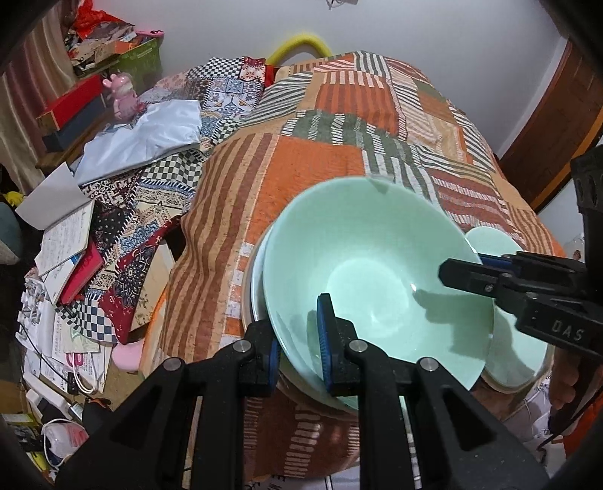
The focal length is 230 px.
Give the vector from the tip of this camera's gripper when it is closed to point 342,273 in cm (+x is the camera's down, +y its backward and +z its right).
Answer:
(-1.5, -1.9, 2.7)

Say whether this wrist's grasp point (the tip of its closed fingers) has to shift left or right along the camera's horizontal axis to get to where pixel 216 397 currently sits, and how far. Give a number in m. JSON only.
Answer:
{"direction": "left", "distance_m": 0.024}

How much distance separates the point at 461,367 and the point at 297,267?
122 millimetres

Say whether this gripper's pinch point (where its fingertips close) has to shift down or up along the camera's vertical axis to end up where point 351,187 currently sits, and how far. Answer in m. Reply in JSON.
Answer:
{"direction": "up", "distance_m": 0.070}

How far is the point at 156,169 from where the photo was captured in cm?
45.2

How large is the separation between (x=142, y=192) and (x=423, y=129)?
64.9 cm

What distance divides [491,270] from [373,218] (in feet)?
0.288

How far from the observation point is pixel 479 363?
0.312ft

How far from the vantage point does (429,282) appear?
151 mm

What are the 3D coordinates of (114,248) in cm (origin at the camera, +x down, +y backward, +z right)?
(1.1, -37.9, -40.8)

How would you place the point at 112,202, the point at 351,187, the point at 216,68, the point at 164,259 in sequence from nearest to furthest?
1. the point at 351,187
2. the point at 164,259
3. the point at 112,202
4. the point at 216,68

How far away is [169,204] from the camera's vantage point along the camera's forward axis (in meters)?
0.448

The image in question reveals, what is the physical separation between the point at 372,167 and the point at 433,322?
20.7cm

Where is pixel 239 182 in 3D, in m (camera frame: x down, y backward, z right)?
(-0.064, -0.229, -0.066)

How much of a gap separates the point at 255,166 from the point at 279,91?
36.8 centimetres

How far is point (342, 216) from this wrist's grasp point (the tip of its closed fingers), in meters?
0.060

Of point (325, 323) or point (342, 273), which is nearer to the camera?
point (325, 323)

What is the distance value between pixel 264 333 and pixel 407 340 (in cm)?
10.3

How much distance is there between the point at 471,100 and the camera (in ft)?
4.129

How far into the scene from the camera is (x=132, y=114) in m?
0.573

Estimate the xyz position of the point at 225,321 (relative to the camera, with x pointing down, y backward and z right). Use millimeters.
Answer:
(54, -148, -53)

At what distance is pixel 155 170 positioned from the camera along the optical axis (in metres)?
0.451

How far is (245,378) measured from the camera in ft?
0.219

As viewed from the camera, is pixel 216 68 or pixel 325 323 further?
pixel 216 68

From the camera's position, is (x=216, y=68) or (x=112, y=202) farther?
(x=216, y=68)

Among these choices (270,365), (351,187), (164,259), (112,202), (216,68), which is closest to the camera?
(270,365)

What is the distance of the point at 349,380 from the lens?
0.212ft
